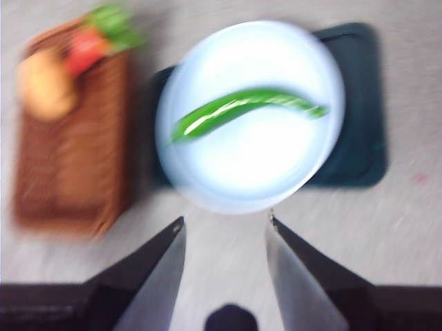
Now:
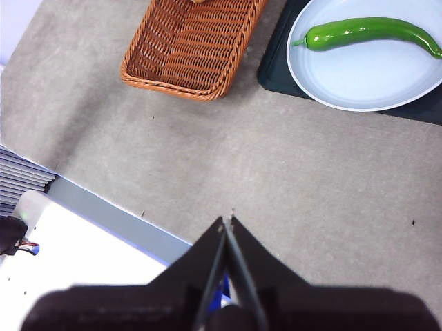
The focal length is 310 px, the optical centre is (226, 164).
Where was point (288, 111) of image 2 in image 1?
[192, 214]
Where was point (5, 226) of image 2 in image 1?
out of view
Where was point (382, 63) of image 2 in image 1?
[265, 136]
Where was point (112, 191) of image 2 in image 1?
out of view
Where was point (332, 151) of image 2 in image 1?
[249, 252]
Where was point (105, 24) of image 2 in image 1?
out of view
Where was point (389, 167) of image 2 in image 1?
hidden
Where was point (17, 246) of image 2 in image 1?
out of view
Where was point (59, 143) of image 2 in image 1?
out of view
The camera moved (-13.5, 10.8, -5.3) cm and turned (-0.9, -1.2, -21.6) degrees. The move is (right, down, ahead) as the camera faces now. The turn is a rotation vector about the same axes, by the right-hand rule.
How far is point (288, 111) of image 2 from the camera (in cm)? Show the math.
In image 1: (192, 214)
Lens distortion: small
Corrected for the turn = (192, 214) rotated by (0.9, 1.2, 21.6) degrees = (183, 194)
Parallax in x = 183 - 288 = -105 px
Pixels from centre = 183 - 226 = -43 px
Depth = (focal length * move right - pixels from centre * move ahead) / parallax = (310 * (-13.5) - (-43) * (-5.3)) / (-105) = (-4185 - 227.9) / (-105) = -4412.9 / (-105) = 42.0 cm
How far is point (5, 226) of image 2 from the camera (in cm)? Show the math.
In image 1: out of view, so can't triangulate
Depth: about 50.5 cm
